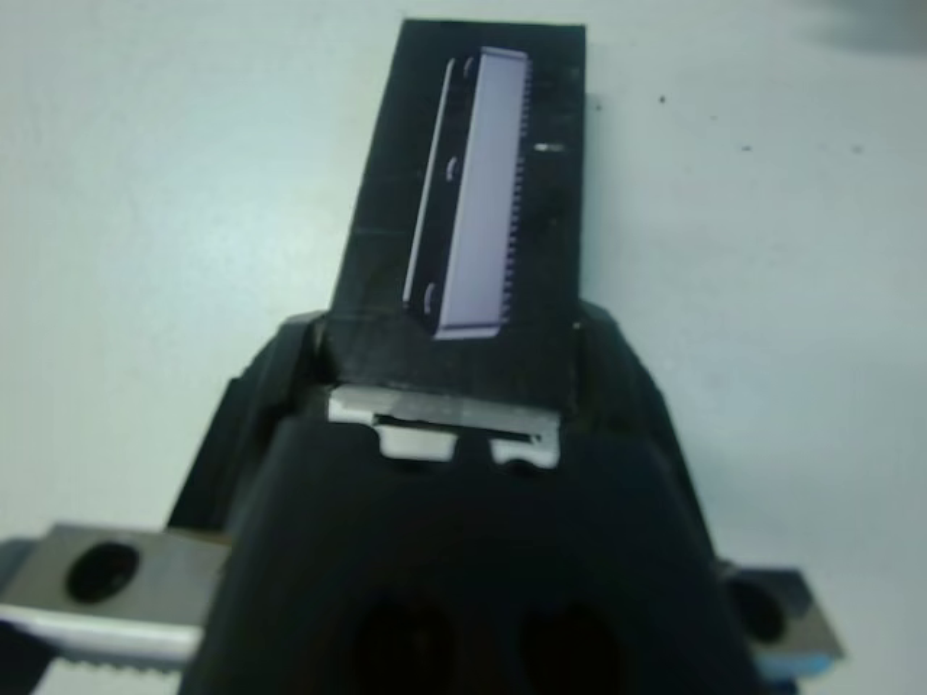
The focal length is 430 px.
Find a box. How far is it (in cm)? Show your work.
Location: (500, 102)
Endpoints: (357, 208), (580, 219)
Apparent size = √((580 − 357)² + (219 − 208)²) = 223 px
True size ≈ 5.6 cm
Depth = focal length × true size / apparent size = 430 × 5.6 / 223 = 10.8 cm
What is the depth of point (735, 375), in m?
0.145
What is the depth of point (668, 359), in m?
0.147
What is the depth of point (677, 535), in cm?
4.9
